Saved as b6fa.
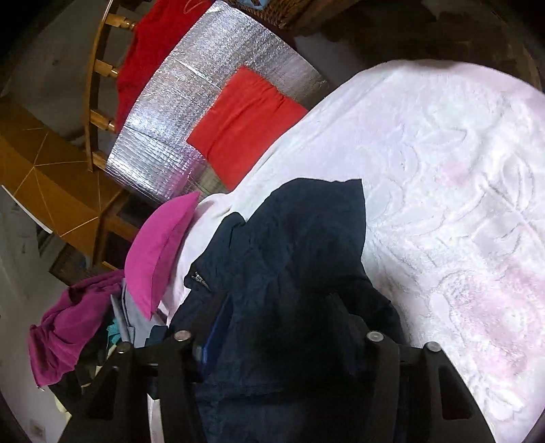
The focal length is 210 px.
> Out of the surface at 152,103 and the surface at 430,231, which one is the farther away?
The surface at 152,103
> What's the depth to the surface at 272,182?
16.8 inches
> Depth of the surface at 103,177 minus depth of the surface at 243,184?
10.2 inches
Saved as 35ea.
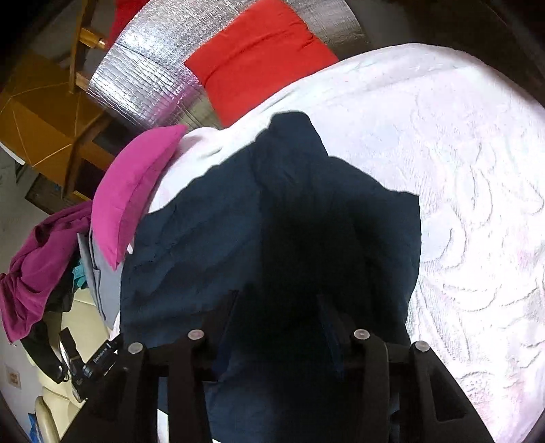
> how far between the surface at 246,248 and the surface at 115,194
16.9 inches
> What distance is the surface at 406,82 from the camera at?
7.6 inches
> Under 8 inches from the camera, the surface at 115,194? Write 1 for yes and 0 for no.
0
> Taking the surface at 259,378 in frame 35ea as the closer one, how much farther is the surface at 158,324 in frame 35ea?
3.0 inches
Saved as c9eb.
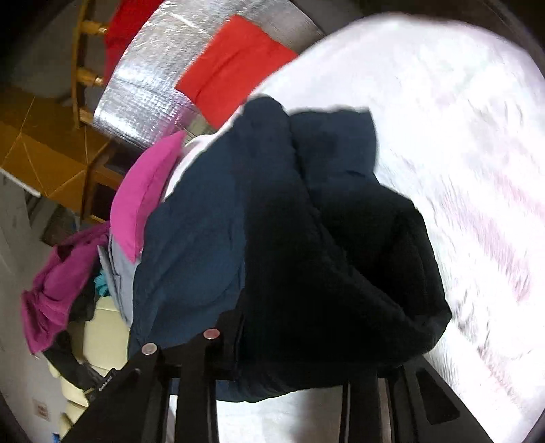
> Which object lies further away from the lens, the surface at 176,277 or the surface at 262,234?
The surface at 176,277
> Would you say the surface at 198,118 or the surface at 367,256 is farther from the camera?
The surface at 198,118
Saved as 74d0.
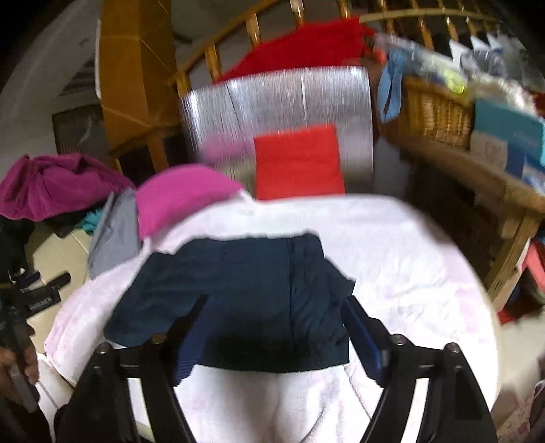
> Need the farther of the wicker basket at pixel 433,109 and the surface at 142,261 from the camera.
The surface at 142,261
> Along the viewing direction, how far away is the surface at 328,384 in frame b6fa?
4.7 inches
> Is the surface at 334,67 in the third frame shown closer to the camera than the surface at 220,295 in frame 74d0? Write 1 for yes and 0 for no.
1
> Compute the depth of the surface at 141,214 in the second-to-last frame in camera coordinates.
19.4 inches
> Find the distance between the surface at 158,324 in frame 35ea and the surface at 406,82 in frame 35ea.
18.0 inches
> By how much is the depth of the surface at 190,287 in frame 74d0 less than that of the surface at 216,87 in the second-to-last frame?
6.8 inches
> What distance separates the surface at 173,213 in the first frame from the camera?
21.0 inches
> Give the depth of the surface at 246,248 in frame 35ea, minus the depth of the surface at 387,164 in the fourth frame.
-30.2 inches
